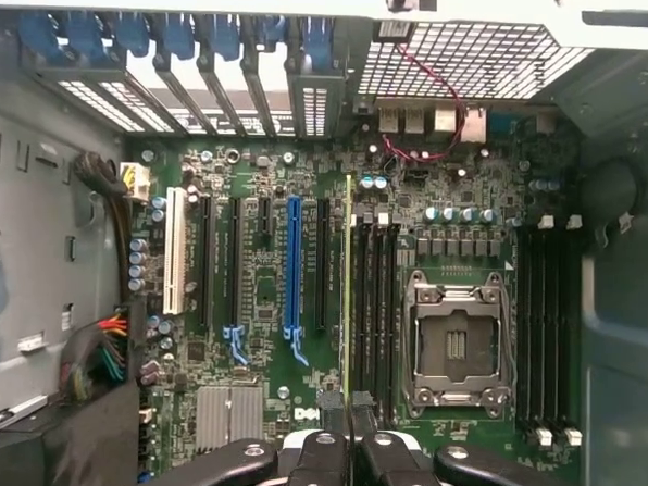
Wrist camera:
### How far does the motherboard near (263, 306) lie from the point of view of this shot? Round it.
The depth is 30 cm.

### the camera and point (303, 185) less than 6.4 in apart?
no

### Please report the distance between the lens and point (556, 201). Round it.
It's about 31 cm away.

